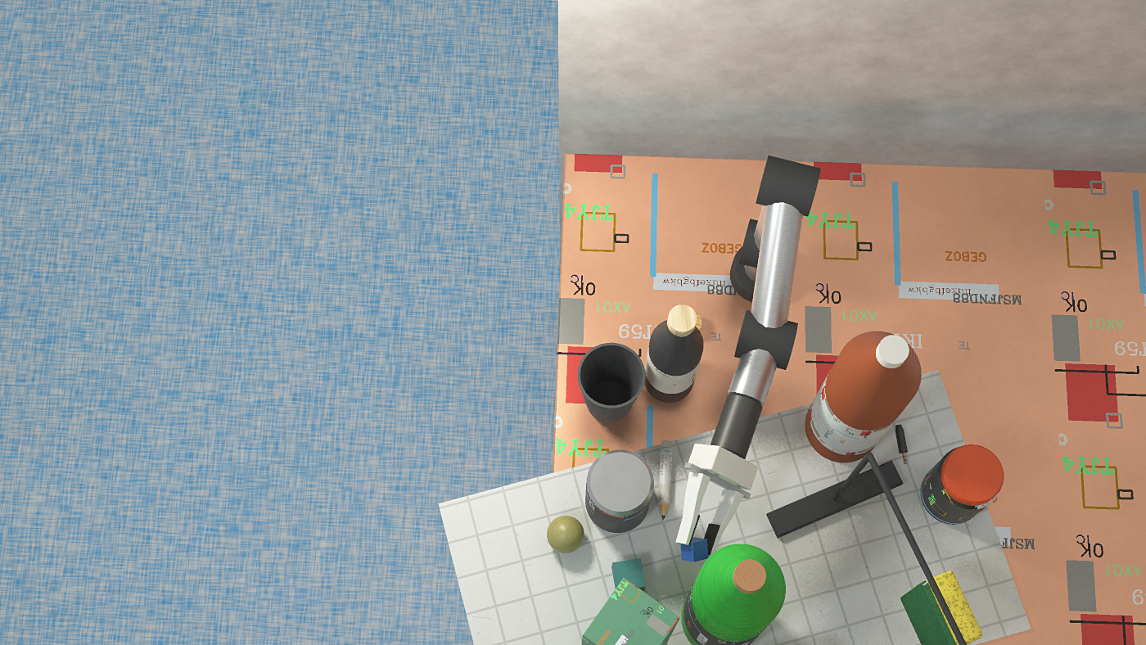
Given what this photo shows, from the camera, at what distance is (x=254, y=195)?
288.0cm

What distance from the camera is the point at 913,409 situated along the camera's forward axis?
1.900m

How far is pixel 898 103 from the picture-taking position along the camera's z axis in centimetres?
199.4

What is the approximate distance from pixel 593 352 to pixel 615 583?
10.28 inches

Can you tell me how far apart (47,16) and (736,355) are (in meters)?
1.791

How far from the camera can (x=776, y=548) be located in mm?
1849

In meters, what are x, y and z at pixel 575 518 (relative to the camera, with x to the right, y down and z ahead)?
(0.002, 0.222, 1.828)

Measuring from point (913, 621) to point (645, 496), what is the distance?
1.038 feet

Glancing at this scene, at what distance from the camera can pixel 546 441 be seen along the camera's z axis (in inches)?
108.07

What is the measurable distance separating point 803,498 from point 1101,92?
2.015 ft

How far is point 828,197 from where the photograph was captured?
1985mm

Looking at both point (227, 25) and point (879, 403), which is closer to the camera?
point (879, 403)

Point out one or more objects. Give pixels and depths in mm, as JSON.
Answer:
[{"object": "jar", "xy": [962, 484], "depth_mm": 1757}, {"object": "cup", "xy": [611, 381], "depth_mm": 1908}]

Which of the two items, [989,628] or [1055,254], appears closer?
[989,628]

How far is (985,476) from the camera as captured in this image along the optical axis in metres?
1.759

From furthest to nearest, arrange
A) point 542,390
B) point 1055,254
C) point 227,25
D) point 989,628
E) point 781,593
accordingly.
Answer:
point 227,25 → point 542,390 → point 1055,254 → point 989,628 → point 781,593

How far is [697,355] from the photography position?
177.0 cm

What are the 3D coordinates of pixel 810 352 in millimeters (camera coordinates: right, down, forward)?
(283, 36, 1924)
